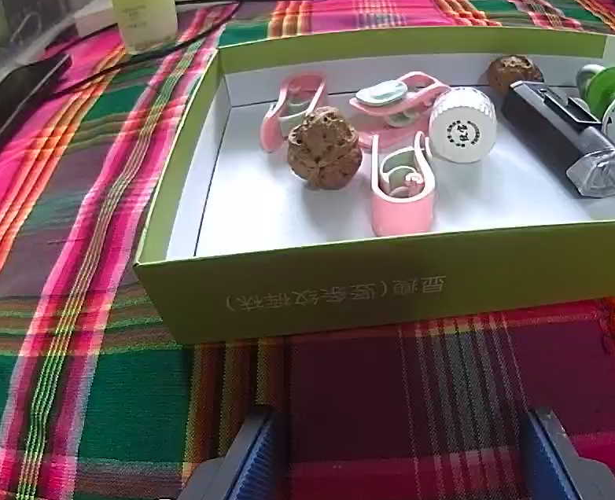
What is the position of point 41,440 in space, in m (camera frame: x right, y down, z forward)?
(-0.090, 0.058, 0.132)

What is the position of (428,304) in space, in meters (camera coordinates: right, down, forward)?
(0.034, 0.015, 0.133)

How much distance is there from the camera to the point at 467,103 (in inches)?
6.80

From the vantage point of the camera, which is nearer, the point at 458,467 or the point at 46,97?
the point at 458,467

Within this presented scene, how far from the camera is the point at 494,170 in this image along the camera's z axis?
0.604 feet

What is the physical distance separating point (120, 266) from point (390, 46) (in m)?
0.16

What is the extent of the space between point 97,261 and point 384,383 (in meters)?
0.12

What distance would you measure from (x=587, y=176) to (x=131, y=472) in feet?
0.59

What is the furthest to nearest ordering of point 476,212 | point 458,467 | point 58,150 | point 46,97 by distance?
point 46,97 → point 58,150 → point 476,212 → point 458,467

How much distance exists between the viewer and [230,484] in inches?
3.35

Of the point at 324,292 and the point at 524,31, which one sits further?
the point at 524,31

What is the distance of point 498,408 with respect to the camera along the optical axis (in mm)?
118

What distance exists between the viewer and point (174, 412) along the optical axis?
5.23 inches

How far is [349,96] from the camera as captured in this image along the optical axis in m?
0.24

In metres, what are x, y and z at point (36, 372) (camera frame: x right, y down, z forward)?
(-0.099, 0.040, 0.151)

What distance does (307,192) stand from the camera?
7.39 inches

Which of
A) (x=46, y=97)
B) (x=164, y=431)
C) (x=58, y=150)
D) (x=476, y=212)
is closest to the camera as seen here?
(x=164, y=431)

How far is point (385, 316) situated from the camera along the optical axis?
137 mm

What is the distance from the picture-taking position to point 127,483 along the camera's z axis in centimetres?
11.9

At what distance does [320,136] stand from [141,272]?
80 mm

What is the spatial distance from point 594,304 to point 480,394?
0.05 meters

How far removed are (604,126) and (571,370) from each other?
11.9 centimetres

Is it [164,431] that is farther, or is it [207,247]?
[207,247]
